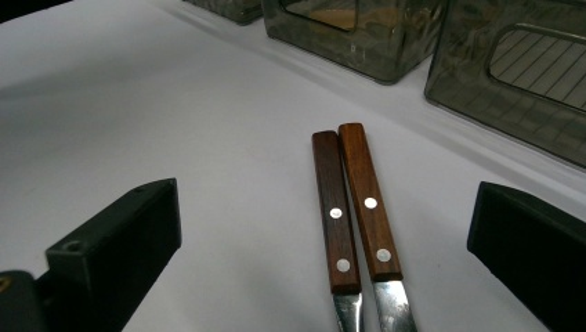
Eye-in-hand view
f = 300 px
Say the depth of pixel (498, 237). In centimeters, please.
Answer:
7.6 cm
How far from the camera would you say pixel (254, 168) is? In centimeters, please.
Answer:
18.4 cm
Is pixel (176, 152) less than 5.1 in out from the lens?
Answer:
No
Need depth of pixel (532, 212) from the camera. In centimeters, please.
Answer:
6.6 cm
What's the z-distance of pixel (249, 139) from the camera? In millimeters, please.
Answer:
202 mm
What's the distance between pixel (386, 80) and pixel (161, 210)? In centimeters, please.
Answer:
19.0 cm
